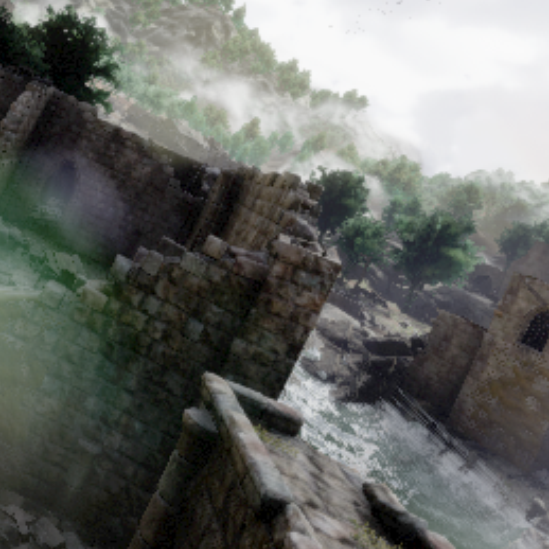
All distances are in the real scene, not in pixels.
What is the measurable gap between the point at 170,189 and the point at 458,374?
29.5m

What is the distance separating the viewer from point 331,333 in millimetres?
60781

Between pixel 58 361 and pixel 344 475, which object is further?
pixel 58 361

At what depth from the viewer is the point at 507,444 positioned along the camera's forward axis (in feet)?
163

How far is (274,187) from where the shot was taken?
60.4 ft

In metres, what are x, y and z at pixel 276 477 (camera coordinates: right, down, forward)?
(-0.07, 2.18, 8.17)

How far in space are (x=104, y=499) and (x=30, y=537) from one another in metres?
1.95

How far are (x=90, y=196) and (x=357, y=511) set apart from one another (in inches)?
1028

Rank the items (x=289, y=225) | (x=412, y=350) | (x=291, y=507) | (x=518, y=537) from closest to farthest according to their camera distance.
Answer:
(x=291, y=507), (x=289, y=225), (x=518, y=537), (x=412, y=350)

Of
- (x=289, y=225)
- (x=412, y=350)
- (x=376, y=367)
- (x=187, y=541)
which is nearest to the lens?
(x=187, y=541)

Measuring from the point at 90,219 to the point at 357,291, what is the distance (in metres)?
50.9

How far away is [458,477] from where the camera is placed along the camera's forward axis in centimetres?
4562

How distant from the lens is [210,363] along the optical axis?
14.8m

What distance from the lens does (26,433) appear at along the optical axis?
14.4 m

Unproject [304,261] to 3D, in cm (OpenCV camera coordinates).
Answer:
(50, -33, 1449)

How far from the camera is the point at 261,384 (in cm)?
1480

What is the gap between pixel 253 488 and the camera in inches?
318

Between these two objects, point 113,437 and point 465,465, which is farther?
point 465,465

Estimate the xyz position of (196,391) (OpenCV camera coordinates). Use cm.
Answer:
(-176, 239, 1490)

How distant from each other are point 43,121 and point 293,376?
1044 inches

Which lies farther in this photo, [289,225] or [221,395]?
[289,225]

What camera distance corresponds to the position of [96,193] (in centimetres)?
3276

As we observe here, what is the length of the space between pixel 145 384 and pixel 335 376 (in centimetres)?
4146
